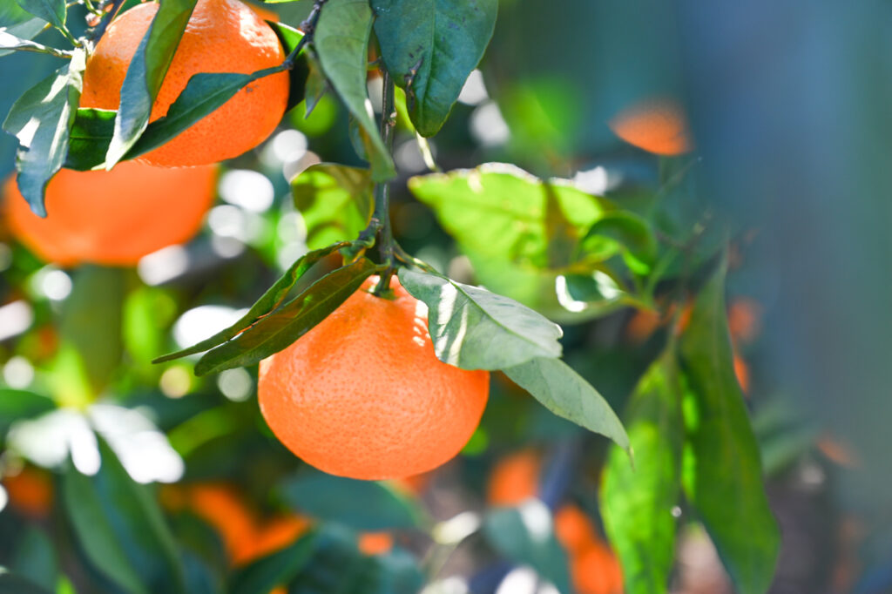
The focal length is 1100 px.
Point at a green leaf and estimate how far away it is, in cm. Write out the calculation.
Position in the image: (510, 213)
Endpoints: (408, 186), (587, 229)
Apparent span = sqrt((587 - 408)^2 + (229 - 186)^2) = 184 px
True span ≈ 6.6 cm
Depth = focal length * true span / apparent span = 1100 * 6.6 / 184 = 39.5 cm
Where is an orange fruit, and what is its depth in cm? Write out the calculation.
Position in the image: (371, 391)
Endpoints: (259, 380), (485, 403)
Apparent span = sqrt((485 - 259)^2 + (403 - 380)^2) = 227 px
True span ≈ 5.9 cm
Depth = focal length * true span / apparent span = 1100 * 5.9 / 227 = 28.6 cm
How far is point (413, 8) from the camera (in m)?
0.266
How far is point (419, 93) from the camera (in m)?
0.262
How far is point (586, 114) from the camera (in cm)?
18.7
